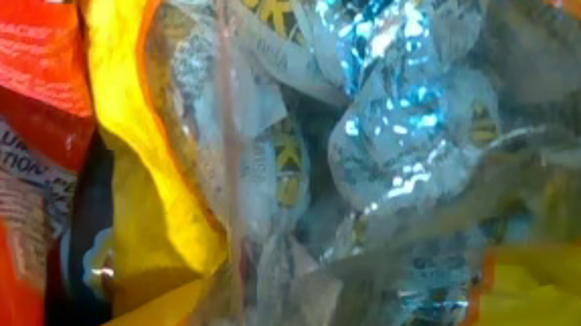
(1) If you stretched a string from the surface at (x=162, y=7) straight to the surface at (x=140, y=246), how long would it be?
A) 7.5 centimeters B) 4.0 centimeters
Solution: B)
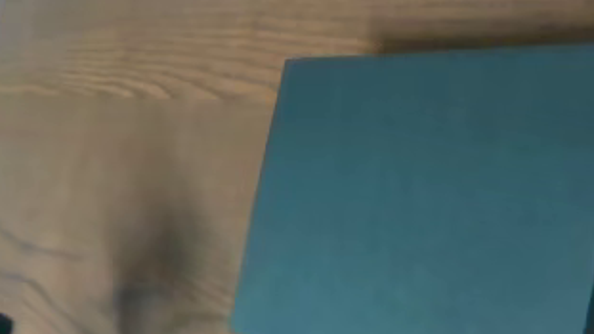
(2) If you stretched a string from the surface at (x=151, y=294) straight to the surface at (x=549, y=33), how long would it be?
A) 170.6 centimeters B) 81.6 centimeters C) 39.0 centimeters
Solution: C)
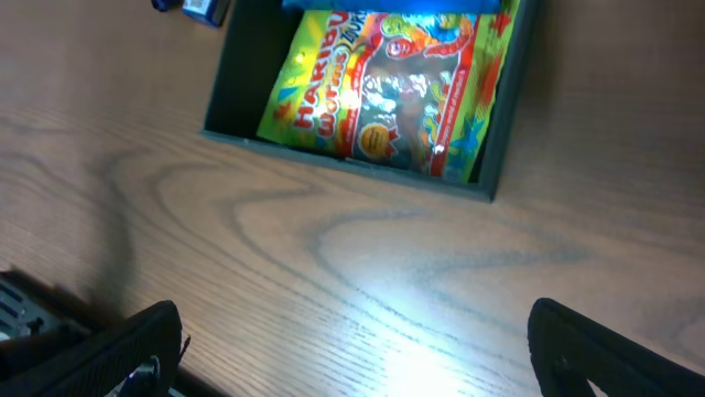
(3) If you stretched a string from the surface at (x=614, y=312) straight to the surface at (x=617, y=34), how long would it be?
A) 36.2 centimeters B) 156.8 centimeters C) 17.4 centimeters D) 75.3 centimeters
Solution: C)
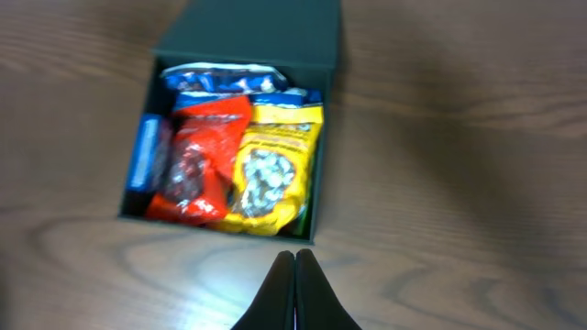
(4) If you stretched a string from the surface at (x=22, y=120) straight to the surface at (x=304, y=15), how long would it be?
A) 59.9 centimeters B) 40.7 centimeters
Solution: B)
